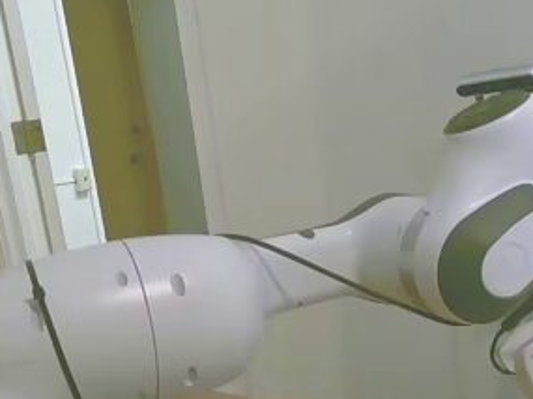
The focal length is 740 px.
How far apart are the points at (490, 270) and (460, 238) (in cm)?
3.1
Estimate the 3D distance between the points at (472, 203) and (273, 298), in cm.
16.6
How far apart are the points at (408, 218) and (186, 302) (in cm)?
21.8
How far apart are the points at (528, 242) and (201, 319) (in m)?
0.246
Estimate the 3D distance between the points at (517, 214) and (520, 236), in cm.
1.6
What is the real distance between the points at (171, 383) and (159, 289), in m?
0.058
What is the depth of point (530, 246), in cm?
52.6
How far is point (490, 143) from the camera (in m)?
0.532
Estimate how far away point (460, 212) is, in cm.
52.9
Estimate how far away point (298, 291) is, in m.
0.598
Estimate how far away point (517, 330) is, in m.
0.619
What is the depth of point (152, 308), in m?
0.429
